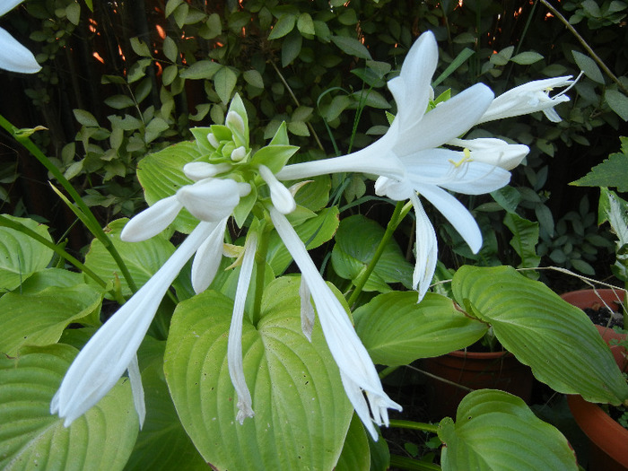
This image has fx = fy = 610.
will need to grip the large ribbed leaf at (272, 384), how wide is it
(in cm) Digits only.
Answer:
13.1
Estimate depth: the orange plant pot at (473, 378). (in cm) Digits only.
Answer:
59.4
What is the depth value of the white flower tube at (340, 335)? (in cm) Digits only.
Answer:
28.5
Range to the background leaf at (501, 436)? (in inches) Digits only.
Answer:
16.5
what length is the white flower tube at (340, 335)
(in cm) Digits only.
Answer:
11.1
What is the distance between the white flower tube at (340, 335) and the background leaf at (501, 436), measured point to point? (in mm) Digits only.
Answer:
199
